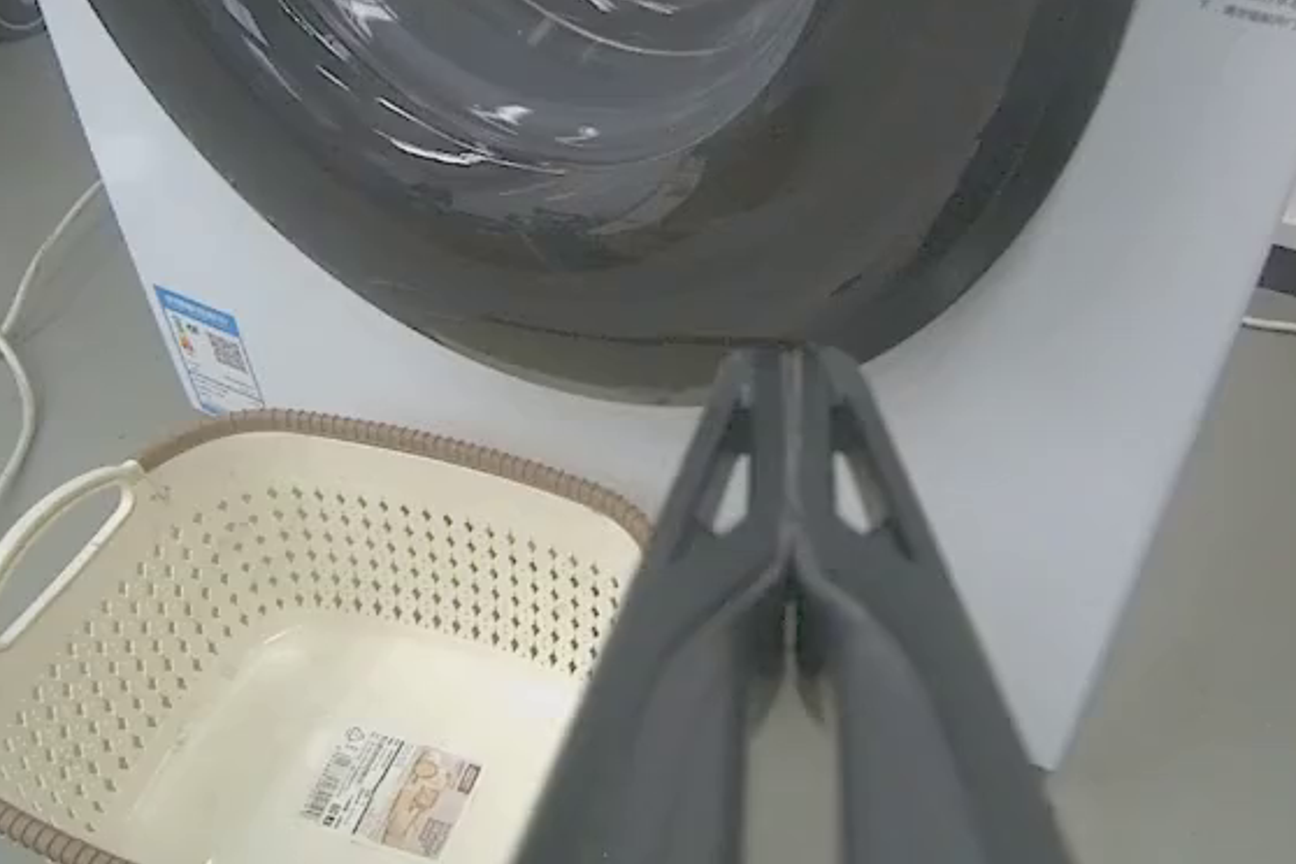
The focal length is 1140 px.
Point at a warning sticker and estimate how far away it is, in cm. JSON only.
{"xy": [391, 788], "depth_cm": 60.2}
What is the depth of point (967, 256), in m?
0.37
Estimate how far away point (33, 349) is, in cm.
87.3
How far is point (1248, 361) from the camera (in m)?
0.90
